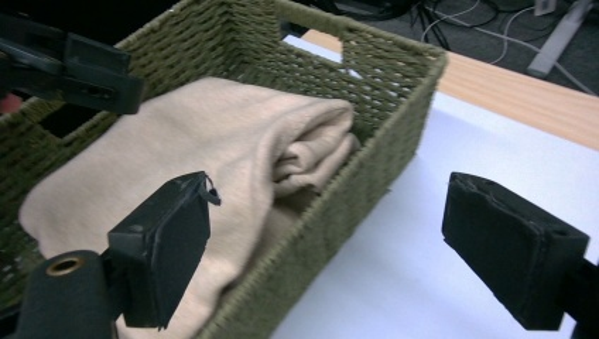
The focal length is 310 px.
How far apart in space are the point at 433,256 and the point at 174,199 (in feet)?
0.793

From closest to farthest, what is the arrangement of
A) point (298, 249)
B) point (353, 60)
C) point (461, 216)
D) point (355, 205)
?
point (461, 216) → point (298, 249) → point (355, 205) → point (353, 60)

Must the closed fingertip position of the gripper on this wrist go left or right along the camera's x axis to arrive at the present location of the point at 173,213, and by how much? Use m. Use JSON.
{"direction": "left", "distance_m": 0.038}

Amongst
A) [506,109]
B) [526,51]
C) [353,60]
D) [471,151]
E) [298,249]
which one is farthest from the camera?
[526,51]

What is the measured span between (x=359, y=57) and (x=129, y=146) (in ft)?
0.733

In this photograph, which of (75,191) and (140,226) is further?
(75,191)

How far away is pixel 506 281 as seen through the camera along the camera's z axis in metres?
0.073

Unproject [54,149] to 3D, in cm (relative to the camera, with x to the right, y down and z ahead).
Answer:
(-22.9, -1.9, 28.5)

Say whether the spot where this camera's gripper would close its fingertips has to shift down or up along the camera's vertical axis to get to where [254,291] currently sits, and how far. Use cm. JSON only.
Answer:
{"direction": "down", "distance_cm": 5.6}

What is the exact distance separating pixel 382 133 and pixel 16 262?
13.32 inches

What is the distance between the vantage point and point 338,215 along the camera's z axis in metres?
0.207

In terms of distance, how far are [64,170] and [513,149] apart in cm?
42.4

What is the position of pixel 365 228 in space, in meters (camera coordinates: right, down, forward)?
(0.060, 0.054, 0.279)

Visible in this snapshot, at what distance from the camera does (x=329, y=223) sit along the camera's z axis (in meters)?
0.202

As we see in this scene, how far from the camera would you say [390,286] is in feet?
0.823

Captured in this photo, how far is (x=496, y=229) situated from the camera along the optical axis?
0.075 meters

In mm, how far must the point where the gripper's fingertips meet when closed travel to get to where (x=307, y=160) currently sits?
117

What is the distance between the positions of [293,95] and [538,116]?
0.278 meters

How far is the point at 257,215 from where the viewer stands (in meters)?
0.202

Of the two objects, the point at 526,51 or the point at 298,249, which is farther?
the point at 526,51

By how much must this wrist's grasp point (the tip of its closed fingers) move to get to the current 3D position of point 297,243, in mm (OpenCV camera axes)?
(-10, 35, 59)

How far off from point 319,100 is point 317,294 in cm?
16.7

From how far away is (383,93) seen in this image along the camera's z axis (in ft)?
0.927

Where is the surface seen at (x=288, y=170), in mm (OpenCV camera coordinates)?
(-8, 1, 233)

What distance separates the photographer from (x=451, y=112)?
0.336m

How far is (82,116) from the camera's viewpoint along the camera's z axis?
311 mm

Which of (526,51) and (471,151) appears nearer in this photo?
(471,151)
